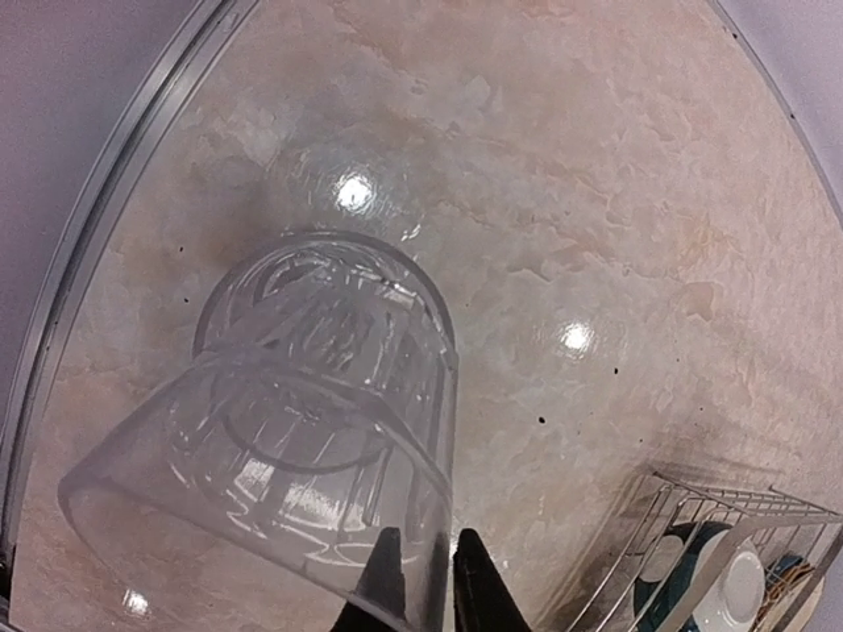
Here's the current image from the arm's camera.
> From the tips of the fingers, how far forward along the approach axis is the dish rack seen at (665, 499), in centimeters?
About 17.3cm, forward only.
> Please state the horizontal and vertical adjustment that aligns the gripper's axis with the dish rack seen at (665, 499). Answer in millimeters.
Move the gripper 206mm right and 202mm down.
